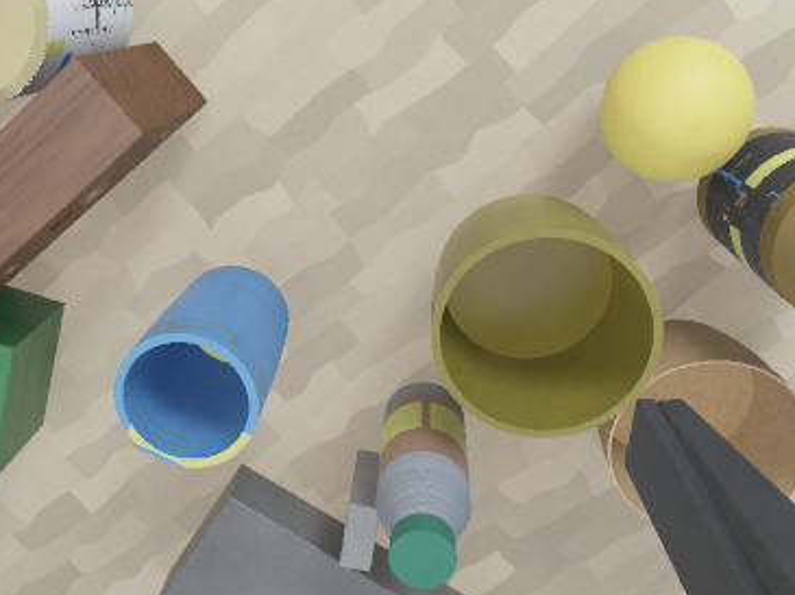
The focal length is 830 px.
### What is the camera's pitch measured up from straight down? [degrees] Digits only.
21

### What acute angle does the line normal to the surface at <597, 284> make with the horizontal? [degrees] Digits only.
89

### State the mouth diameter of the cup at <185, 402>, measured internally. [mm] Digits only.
60

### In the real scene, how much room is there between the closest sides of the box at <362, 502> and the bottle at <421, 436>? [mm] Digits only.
10

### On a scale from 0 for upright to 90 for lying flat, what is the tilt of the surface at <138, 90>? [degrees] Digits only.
0

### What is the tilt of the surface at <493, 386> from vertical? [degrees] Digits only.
2

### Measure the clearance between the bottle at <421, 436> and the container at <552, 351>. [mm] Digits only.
27

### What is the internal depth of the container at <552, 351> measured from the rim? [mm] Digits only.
75

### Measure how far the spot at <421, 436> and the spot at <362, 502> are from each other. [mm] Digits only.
56

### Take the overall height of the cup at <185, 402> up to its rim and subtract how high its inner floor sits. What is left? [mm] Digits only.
101

